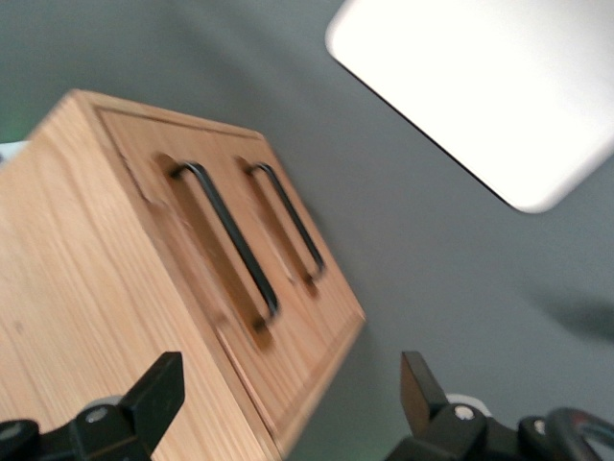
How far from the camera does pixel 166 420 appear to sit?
0.13 m

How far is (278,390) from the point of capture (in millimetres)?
309

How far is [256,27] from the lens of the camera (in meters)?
0.57

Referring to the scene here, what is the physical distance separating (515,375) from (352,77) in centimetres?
48.8

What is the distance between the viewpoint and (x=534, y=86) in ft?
1.51

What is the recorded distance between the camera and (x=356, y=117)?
0.54m

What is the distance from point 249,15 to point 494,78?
1.213ft

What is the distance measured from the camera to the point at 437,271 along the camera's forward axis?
53.9 cm

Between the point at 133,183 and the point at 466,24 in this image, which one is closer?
the point at 133,183

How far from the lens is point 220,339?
28.0 cm

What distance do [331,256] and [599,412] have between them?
422 mm

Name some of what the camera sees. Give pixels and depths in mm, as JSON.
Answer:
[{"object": "cabinet", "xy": [115, 317], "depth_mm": 290}]

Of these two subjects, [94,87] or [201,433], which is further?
[94,87]

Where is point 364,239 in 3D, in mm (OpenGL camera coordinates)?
(81, -13, -570)

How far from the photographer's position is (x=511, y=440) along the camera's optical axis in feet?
0.30

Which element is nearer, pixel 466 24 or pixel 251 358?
pixel 251 358

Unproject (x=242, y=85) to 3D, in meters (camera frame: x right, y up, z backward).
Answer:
(-0.111, 0.233, -0.592)

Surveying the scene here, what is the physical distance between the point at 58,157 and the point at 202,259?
0.14 metres
